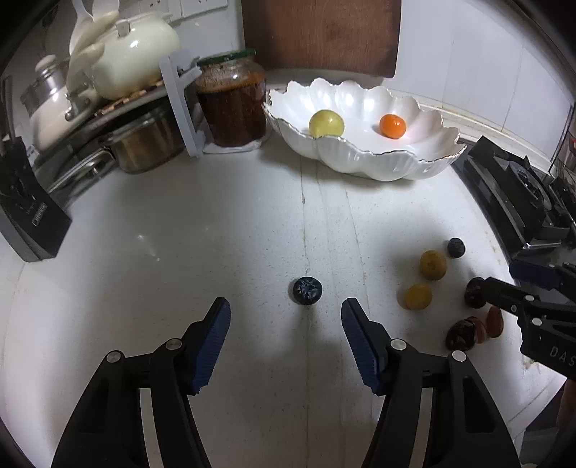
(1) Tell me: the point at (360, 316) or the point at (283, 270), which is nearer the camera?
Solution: The point at (360, 316)
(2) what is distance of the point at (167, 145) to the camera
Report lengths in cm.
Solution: 28.7 centimeters
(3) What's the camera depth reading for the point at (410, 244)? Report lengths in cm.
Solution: 19.1 centimeters
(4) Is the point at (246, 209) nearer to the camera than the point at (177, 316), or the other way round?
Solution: The point at (177, 316)
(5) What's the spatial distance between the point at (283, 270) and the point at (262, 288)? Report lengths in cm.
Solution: 2.3 centimeters
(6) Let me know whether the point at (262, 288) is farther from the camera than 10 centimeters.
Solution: Yes
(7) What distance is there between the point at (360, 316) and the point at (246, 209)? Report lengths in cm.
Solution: 16.9 centimeters
